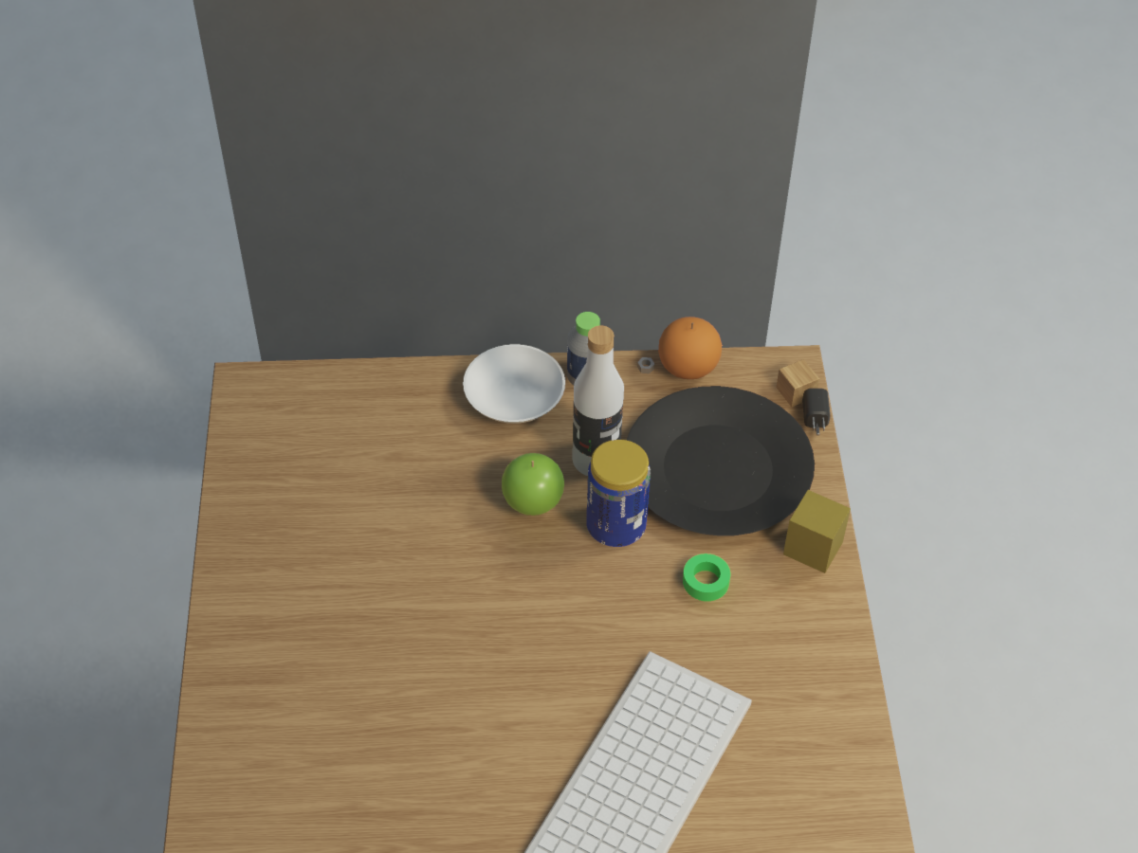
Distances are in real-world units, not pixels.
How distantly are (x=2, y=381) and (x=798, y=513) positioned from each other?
1.76m

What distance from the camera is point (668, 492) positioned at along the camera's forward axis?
2.15 m

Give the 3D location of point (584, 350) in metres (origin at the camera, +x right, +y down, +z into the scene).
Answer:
(0.020, -0.097, 2.206)

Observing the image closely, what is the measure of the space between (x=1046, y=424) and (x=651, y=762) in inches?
60.30

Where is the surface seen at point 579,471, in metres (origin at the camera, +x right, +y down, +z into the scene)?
(0.014, 0.056, 2.176)

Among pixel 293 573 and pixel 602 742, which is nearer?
pixel 602 742

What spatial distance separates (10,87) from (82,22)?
0.821ft

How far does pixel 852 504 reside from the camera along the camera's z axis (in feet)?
10.00

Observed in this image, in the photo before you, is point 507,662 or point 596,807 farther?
point 507,662

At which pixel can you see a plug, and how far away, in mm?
(816,408), 2204 mm

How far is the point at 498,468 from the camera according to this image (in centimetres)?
217.9

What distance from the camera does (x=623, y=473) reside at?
79.35 inches

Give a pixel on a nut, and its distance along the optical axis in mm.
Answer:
(646, 362), 2287 mm

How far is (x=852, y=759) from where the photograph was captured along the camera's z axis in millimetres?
1928

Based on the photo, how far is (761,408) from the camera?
2.22 m

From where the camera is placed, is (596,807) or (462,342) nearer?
(596,807)

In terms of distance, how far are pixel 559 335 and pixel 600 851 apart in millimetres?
1138

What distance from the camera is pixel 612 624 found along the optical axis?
2036 millimetres

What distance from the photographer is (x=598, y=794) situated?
6.164ft
